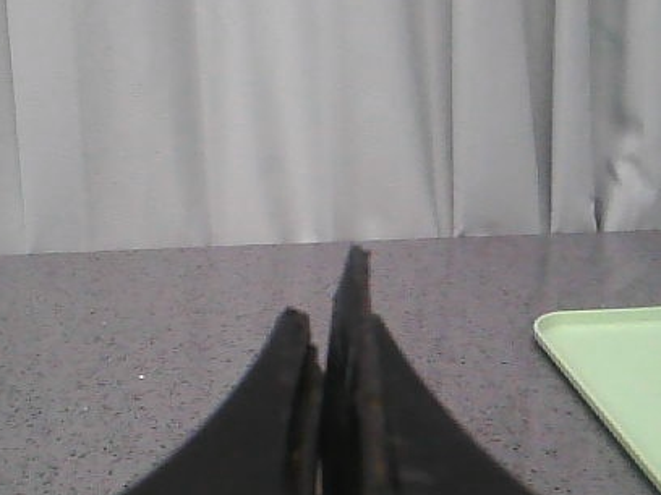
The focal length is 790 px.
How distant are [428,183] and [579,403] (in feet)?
1.204

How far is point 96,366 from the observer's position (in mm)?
596

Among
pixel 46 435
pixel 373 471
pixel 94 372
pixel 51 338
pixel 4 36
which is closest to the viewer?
pixel 373 471

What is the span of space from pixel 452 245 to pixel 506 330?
0.220 meters

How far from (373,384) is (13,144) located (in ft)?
2.531

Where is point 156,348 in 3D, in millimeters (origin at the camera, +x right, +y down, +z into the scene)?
(-135, 78, 624)

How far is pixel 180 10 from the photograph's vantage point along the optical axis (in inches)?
30.09

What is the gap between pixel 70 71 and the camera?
770mm

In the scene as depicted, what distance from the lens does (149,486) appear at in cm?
7.3

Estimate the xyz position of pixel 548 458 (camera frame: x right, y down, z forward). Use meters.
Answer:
(0.127, 0.123, 0.476)

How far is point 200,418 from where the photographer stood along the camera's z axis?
1.723ft

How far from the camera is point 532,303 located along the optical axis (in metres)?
0.701

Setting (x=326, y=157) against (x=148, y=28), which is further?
(x=326, y=157)

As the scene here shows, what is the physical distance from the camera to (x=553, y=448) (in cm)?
48.7

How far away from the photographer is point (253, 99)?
80.2 centimetres

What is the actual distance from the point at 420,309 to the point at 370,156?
0.694 ft

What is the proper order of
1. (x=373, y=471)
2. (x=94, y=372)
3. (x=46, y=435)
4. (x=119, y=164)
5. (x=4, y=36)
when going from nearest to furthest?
(x=373, y=471) → (x=46, y=435) → (x=94, y=372) → (x=4, y=36) → (x=119, y=164)

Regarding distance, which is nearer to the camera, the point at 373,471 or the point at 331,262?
the point at 373,471

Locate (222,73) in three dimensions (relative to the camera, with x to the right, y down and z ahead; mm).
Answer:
(-108, -175, 790)

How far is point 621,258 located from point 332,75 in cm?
34.8

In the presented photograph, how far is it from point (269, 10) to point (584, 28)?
325 millimetres

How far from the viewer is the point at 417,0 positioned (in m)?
0.789

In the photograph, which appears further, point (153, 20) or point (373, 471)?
point (153, 20)
